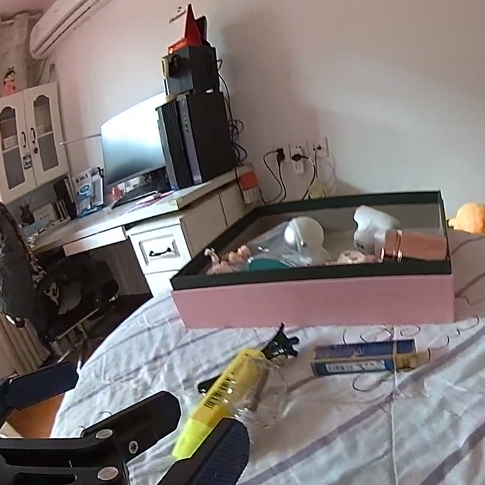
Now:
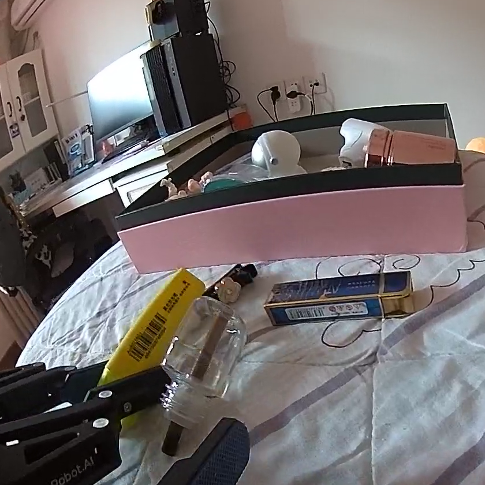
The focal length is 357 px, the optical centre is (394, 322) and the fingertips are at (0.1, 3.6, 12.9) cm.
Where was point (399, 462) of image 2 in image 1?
[411, 460]
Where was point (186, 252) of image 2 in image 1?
[232, 315]
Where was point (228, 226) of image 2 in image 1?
[270, 298]
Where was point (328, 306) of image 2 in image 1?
[357, 363]
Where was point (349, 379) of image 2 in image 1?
[375, 411]
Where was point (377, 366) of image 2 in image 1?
[393, 403]
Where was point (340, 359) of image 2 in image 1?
[368, 399]
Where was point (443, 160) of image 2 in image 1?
[438, 257]
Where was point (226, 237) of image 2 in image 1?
[267, 306]
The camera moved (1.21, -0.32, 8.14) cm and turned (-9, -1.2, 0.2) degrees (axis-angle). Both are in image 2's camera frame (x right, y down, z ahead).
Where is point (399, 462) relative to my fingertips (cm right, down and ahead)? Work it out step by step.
Match in image 1: (411, 460)
Lens distortion: small
Without the rotation = (411, 460) rotated by (9, 1.2, -0.2) degrees = (418, 399)
Disparity in y = 399 - 462 = -63 px
Pixels from centre = 399 - 322 = 77 px
Depth = (focal length * move down - pixels from centre * move ahead) / disparity = (357 * (-0.32) - 77 * 8.14) / (-63) = (-114.24 - 626.78) / (-63) = -741.02 / (-63) = 11.8 cm
Right of the camera ≈ 0.2 cm
Down from the camera ≈ 4.9 cm
From the fingertips = (right, down, depth) - fingertips = (0.2, 4.9, 11.8) - (0.1, 3.6, 12.9) = (0.1, 1.3, -1.1) cm
Between the fingers? yes
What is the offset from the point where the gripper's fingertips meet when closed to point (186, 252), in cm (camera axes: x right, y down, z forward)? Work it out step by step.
Match in image 1: (232, 315)
Lens distortion: too large to triangulate
Depth ≈ 24.0 cm
Right of the camera ≈ -16.3 cm
Down from the camera ≈ -5.4 cm
From the fingertips = (right, down, depth) - fingertips = (-16.3, -5.4, 24.0) - (0.1, 3.6, 12.9) = (-16.4, -9.0, 11.1) cm
Between the fingers? no
